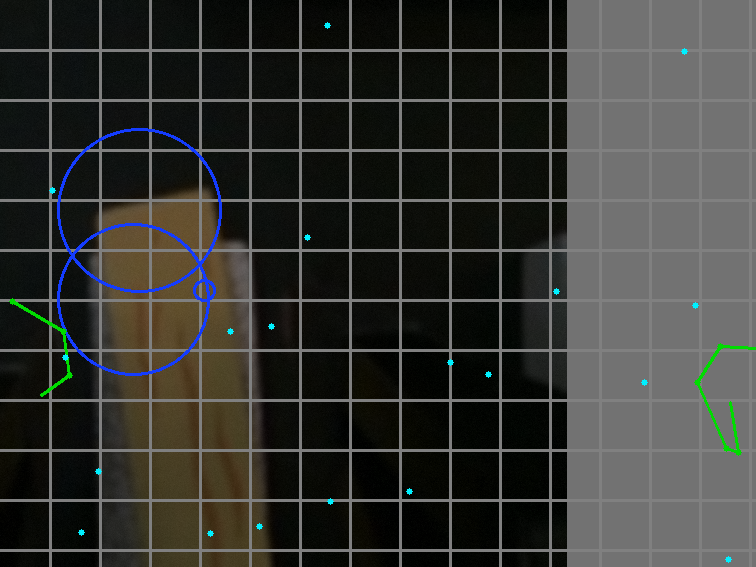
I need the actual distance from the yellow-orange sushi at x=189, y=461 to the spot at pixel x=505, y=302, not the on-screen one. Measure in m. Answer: Approximately 0.091 m.
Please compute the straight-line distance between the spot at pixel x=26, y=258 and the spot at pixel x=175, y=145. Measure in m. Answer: ~0.043 m
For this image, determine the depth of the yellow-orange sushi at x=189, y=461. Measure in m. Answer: 0.158 m, roughly.
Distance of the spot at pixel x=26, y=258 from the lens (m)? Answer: Roughly 0.185 m.
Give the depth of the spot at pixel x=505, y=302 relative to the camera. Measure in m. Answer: Maybe 0.205 m.
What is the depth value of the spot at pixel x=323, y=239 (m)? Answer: It's about 0.198 m away.
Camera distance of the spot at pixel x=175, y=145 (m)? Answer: It's roughly 0.193 m from the lens.
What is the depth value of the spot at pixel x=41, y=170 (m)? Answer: 0.187 m.
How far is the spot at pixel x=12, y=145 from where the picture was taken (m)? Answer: The camera is 0.187 m from the spot at pixel x=12, y=145.
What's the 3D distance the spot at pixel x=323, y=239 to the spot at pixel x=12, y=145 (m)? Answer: Straight line: 0.080 m.
